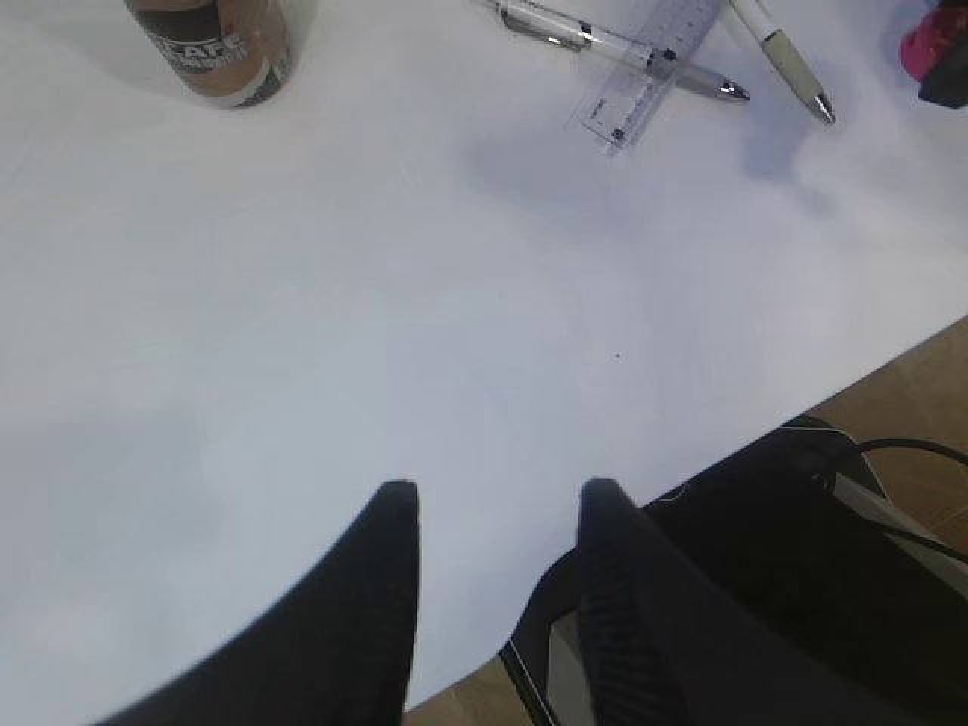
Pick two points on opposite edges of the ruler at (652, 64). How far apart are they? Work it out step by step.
Actual span ≈ 2.7 cm
Edge pixels: (632, 49), (675, 81)
Span in pixels = √((675 − 632)² + (81 − 49)²) = 54 px
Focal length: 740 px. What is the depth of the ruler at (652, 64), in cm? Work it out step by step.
Distance from the camera = focal length × actual span ÷ span in pixels = 740 × 2.7 ÷ 54 = 37.0 cm
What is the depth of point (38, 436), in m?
0.356
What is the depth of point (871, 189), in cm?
38.8
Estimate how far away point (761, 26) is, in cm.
38.9
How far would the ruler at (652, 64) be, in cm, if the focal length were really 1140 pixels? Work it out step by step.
Distance from the camera = focal length × actual span ÷ span in pixels = 1140 × 2.7 ÷ 54 = 57.0 cm
